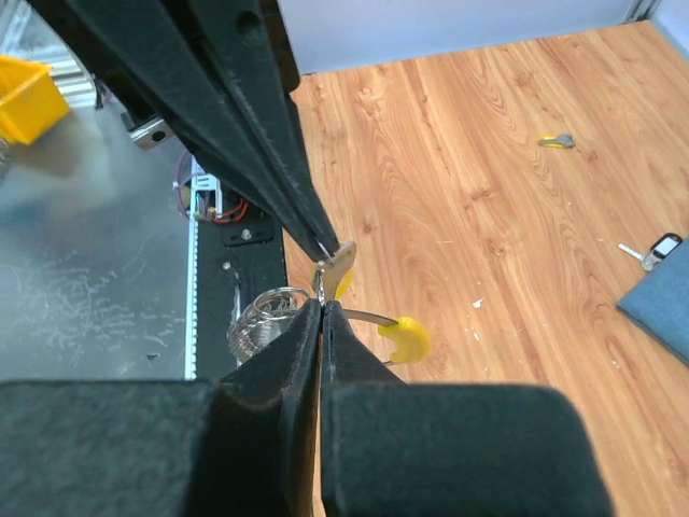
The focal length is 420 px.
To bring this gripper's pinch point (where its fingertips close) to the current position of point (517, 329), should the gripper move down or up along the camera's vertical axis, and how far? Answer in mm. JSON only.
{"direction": "down", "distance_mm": 66}

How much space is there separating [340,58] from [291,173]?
2.444 ft

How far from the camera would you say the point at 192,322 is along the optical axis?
52.1cm

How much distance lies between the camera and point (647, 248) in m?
0.532

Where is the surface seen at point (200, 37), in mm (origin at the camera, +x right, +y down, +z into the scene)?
(-43, -66, 126)

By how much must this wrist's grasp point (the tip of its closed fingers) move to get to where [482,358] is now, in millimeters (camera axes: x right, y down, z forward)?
(168, 97, 328)

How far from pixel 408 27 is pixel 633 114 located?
40.6 centimetres

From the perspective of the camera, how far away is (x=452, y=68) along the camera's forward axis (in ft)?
2.408

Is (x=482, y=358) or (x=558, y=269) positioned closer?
(x=482, y=358)

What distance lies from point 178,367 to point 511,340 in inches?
15.44

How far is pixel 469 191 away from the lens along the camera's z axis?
23.49 inches

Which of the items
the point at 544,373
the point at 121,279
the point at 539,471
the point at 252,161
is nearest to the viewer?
the point at 539,471

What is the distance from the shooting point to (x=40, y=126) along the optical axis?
2.296ft

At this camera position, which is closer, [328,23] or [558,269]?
[558,269]

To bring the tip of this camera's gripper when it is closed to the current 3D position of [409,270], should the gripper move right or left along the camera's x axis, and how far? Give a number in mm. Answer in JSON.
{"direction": "right", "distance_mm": 94}

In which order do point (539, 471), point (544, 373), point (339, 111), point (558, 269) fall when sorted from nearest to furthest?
point (539, 471), point (544, 373), point (558, 269), point (339, 111)

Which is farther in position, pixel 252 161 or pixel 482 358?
pixel 482 358

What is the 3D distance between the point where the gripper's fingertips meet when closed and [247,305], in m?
0.397

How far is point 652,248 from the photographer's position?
530 mm

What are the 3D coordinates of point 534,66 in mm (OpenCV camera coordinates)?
(336, -330, 722)

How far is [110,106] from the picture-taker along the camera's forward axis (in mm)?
741

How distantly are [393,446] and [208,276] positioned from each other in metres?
0.550

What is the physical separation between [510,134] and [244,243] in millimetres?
437

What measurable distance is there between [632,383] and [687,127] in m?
0.432

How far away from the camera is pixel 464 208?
58.2 centimetres

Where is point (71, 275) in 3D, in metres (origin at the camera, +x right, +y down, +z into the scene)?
(-0.368, 0.026, 0.567)

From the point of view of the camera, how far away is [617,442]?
42.4cm
